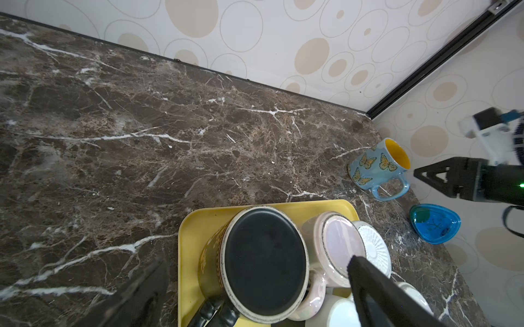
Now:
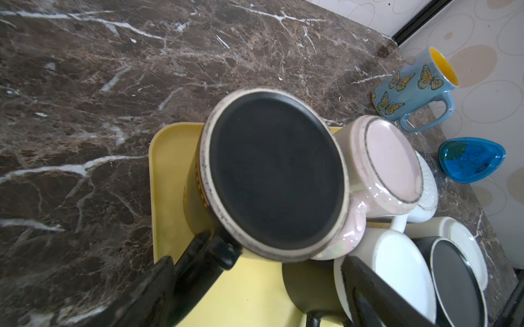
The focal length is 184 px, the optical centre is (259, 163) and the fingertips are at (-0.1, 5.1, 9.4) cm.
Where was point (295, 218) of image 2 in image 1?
[272, 294]
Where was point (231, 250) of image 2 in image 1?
[233, 314]
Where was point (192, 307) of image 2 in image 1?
out of view
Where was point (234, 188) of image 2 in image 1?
[237, 276]
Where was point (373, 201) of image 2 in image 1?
[328, 277]
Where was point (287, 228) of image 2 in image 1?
[267, 301]
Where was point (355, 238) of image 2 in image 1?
[318, 304]
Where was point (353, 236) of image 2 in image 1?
[315, 303]
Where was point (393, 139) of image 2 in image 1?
[344, 231]
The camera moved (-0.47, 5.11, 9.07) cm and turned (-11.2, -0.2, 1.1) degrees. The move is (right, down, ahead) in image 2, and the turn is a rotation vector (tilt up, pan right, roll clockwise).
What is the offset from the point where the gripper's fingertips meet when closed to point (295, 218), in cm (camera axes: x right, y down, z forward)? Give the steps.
In image 1: (272, 294)
Lens distortion: small, but non-square pixels can throw off triangulation
Estimated depth ≈ 10.3 cm
Right of the camera ≈ 2.0 cm
Down from the camera ≈ 2.8 cm
From the fingertips = (right, down, depth) - fingertips = (2.0, 2.8, 10.3) - (-0.1, 5.1, 9.4) = (2.1, -2.3, 0.9) cm
Is that point where the fingertips would close? no
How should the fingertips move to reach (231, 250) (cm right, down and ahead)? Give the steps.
In image 1: (233, 314)
Lens distortion: small, but non-square pixels can throw off triangulation
Estimated depth ≈ 9.3 cm
Right of the camera ≈ -1.4 cm
Down from the camera ≈ 4.1 cm
From the fingertips = (right, down, depth) - fingertips = (-1.4, 4.1, 9.3) - (-0.1, 5.1, 9.4) = (-1.3, -1.0, -0.1) cm
Is that point where the fingertips would close? yes
